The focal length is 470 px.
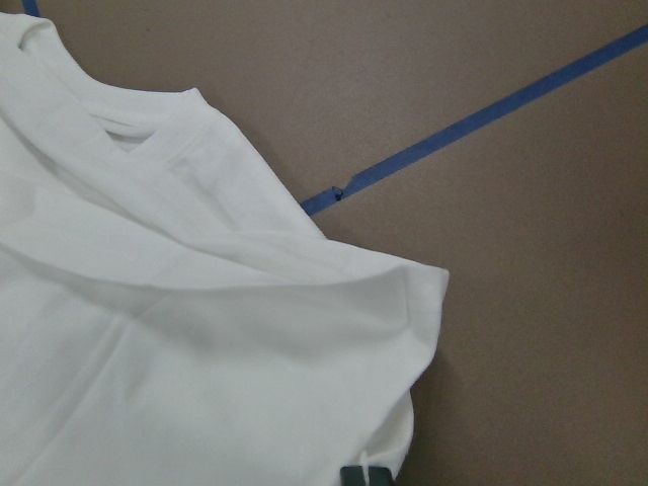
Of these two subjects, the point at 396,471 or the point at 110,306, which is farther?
the point at 110,306

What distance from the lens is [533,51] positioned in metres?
0.28

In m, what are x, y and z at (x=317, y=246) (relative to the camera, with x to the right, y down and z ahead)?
(-0.004, 0.002, 0.221)

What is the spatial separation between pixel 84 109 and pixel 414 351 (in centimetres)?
25.5

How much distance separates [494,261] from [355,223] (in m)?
0.07

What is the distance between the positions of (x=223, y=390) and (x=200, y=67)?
0.688ft

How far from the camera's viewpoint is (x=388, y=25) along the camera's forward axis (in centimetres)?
29.7

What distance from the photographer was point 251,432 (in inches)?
7.73

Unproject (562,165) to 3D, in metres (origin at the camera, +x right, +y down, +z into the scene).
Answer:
(0.124, -0.040, 0.245)

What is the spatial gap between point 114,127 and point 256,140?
0.299ft

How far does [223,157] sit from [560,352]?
0.20 m

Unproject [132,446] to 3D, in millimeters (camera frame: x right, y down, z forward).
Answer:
(-86, 91, 207)

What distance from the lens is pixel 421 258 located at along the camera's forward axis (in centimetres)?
23.7

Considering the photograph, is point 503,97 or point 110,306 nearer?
point 110,306

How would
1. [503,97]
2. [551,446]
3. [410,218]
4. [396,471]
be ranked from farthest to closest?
[503,97]
[410,218]
[551,446]
[396,471]

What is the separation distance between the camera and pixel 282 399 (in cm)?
19.8

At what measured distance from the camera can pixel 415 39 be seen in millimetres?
291

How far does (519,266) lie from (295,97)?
162mm

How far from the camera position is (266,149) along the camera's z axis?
27.5cm

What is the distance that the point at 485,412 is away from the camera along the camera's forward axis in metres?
0.20

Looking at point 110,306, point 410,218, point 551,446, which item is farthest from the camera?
point 410,218

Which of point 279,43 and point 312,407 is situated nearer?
point 312,407

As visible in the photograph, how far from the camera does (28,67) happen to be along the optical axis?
324 millimetres
